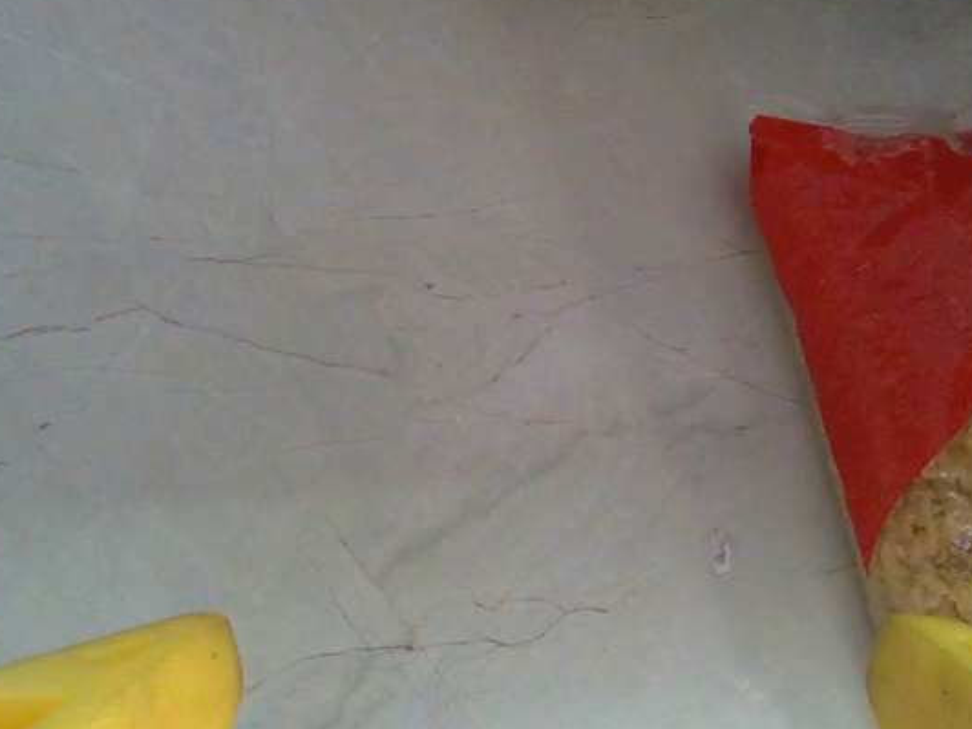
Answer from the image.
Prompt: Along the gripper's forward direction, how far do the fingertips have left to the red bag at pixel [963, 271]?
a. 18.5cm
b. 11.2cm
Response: b.

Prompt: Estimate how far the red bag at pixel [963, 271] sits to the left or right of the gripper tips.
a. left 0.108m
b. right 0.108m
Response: b.

